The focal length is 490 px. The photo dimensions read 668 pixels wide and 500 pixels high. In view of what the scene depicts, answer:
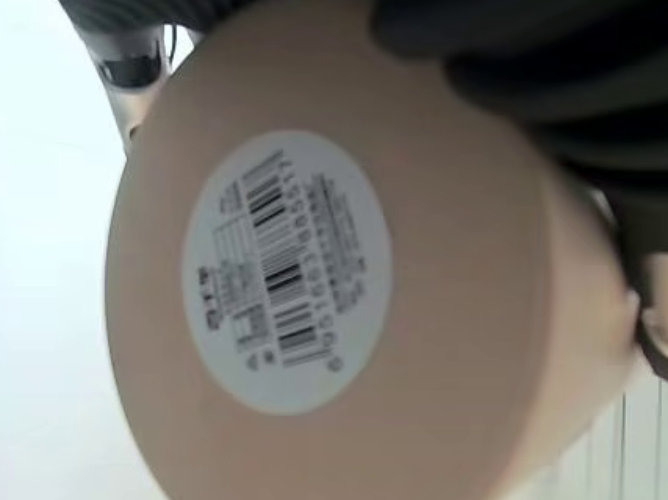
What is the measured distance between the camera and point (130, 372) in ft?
0.307

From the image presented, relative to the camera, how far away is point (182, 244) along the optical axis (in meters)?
0.087

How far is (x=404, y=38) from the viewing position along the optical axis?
0.189 ft

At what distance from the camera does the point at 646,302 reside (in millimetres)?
83

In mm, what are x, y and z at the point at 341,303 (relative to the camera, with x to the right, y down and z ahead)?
(1, 8, 68)

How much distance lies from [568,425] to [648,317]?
0.088 feet

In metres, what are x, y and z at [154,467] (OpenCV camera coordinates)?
(-0.034, 0.042, 0.090)

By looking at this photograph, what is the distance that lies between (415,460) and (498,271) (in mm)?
27

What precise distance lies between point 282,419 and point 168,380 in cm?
2.7

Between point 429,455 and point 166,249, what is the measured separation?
0.191 feet

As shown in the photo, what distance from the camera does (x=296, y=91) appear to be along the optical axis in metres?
0.075

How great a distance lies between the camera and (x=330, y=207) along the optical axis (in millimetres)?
70

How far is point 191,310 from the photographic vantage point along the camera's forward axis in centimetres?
8.5

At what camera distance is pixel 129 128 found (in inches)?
4.78

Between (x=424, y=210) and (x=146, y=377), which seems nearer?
(x=424, y=210)

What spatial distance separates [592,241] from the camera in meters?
0.067

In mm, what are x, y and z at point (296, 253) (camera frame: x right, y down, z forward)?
(-6, 1, 72)

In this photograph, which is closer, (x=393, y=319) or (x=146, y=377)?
(x=393, y=319)

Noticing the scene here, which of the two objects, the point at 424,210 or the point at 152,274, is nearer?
the point at 424,210

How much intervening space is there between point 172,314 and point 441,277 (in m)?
0.051

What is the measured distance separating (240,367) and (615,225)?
0.063 metres
